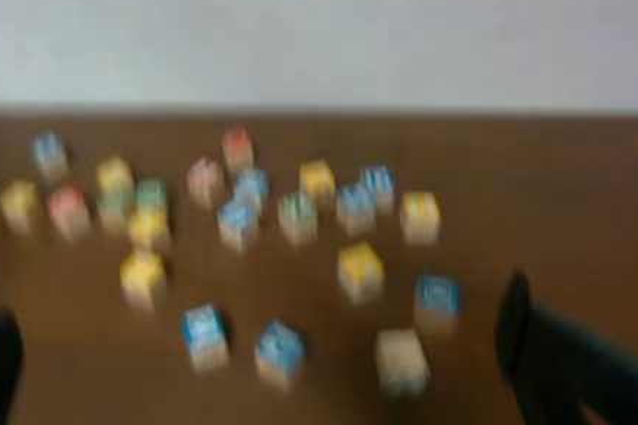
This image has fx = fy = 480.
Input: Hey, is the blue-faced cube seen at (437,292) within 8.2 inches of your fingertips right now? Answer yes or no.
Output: no
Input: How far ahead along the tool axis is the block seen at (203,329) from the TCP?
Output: 9.1 inches
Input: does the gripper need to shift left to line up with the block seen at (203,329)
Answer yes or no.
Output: yes
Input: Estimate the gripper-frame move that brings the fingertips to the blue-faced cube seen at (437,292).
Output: right by 6.0 inches, then down by 7.5 inches, then forward by 10.0 inches
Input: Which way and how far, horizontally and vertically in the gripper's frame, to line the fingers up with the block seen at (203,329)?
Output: left by 1.8 inches, then down by 8.2 inches
